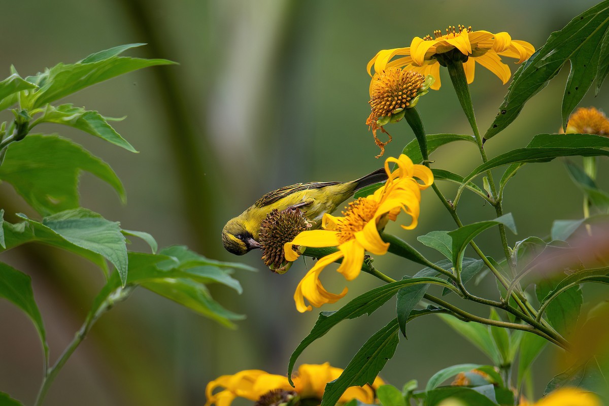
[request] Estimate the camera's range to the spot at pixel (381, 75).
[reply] Around 519 millimeters.
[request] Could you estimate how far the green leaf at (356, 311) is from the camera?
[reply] The depth is 504 millimeters.
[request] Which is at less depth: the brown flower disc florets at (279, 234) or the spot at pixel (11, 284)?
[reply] The brown flower disc florets at (279, 234).
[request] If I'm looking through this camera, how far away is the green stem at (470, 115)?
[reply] Maybe 528 millimeters.
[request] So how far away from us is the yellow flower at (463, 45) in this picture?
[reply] Somewhere near 511 millimeters.
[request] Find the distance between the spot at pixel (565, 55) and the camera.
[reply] Looks like 518 millimeters.
